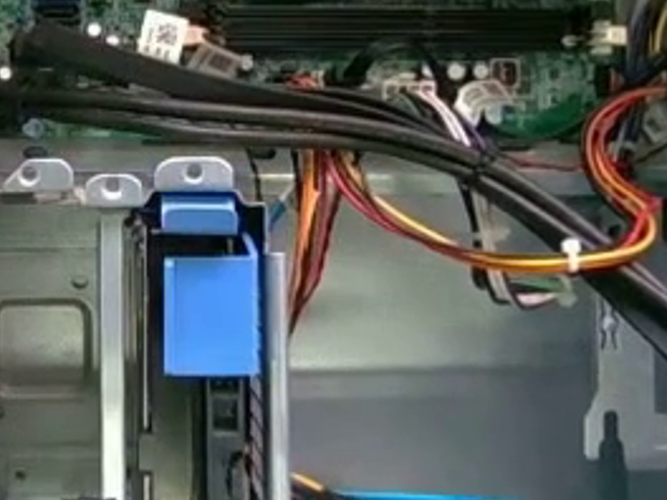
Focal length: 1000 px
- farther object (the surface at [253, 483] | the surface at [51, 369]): the surface at [51, 369]
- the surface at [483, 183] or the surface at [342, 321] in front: the surface at [483, 183]
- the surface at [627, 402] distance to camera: 13.6 inches
